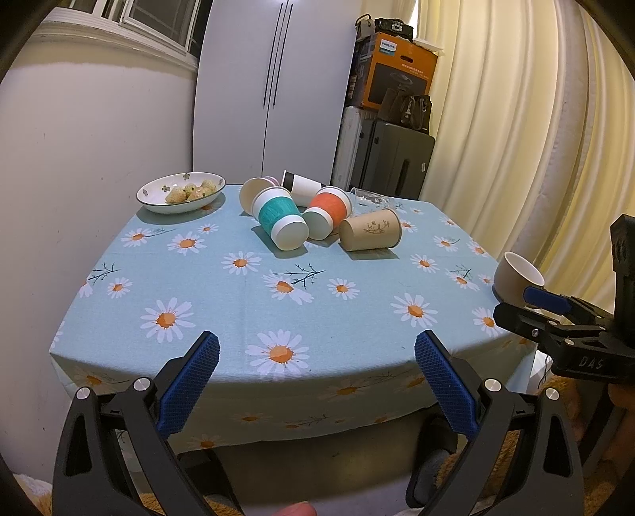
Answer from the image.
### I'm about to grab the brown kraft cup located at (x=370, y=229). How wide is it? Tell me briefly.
59 millimetres, roughly.

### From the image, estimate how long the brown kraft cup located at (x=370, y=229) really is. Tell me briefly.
104 millimetres.

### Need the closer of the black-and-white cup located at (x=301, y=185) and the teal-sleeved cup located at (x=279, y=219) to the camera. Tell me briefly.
The teal-sleeved cup, it seems.

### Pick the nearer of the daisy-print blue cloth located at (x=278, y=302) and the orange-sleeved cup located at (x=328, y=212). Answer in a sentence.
The daisy-print blue cloth sits closer.

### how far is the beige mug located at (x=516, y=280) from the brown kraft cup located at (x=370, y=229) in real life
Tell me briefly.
Roughly 269 millimetres in a straight line.

